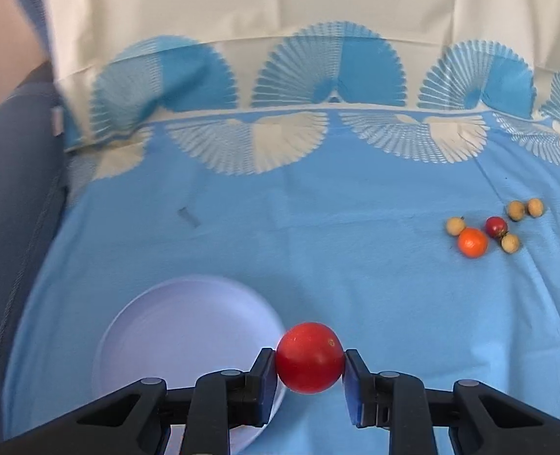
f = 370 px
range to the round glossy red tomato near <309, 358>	5 in.
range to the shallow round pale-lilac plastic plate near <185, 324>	14 in.
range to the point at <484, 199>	18 in.
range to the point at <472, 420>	3 in.
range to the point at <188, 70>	21 in.
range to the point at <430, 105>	24 in.
